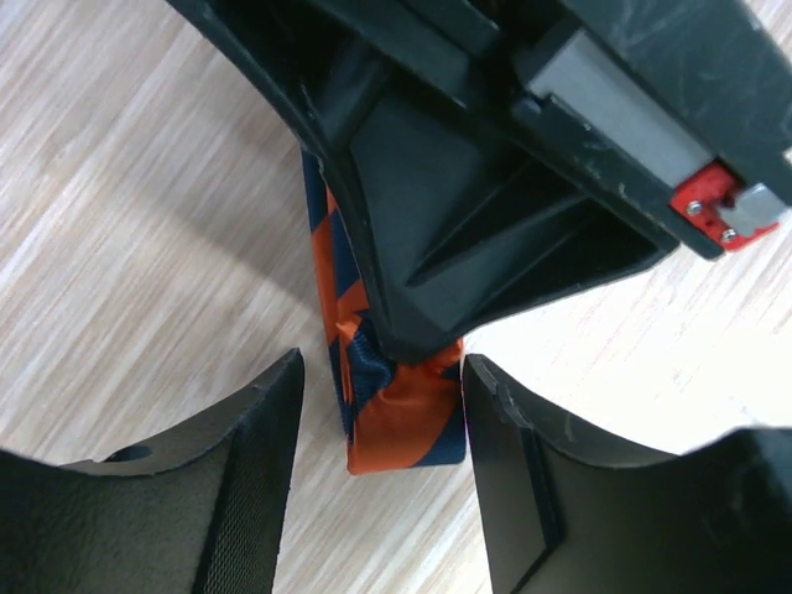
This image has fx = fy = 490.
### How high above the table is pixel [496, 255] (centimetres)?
~5.2cm

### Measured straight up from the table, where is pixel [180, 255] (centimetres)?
~0.0cm

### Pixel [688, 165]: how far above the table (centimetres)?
~9.2cm

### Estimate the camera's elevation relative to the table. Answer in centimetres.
~15.3cm

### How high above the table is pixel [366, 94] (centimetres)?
~8.5cm

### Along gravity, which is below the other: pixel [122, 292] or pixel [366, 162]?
pixel [122, 292]

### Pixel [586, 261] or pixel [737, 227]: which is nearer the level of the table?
pixel [586, 261]

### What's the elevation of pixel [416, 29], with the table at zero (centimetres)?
~9.7cm

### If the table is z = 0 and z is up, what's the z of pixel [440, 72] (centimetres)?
~9.4cm

